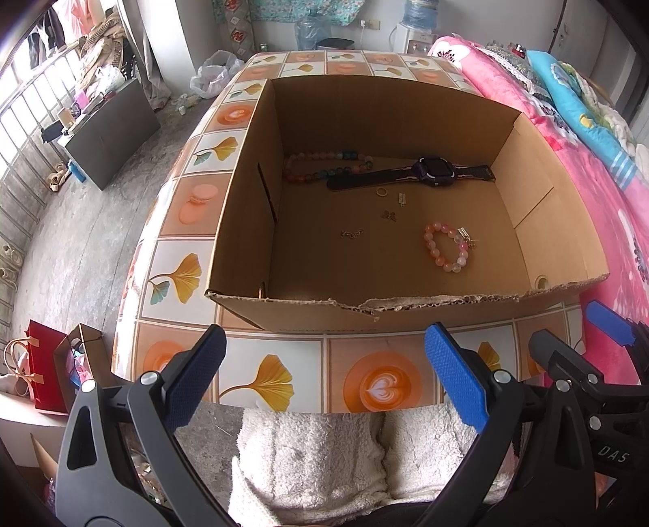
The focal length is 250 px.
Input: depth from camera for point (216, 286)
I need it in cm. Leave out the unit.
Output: 11.2
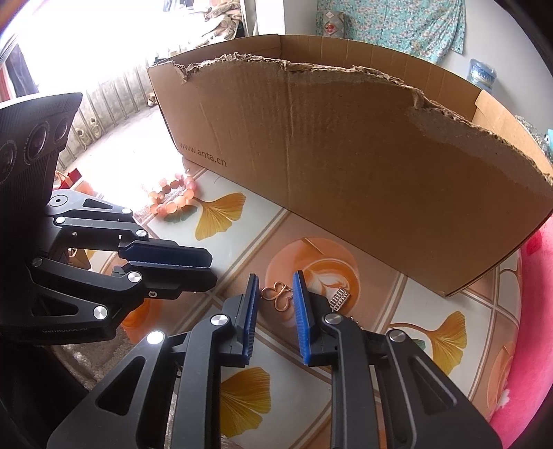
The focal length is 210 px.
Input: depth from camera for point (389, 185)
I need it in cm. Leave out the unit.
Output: 8.7
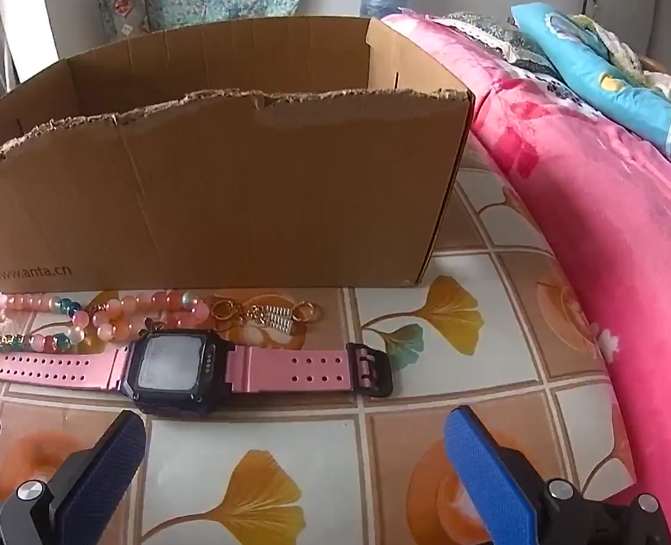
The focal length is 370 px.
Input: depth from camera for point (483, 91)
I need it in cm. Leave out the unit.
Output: 39.4
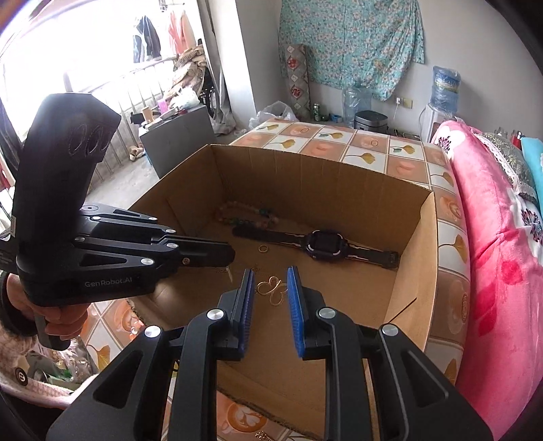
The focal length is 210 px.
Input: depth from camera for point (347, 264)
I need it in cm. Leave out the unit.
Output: 24.2
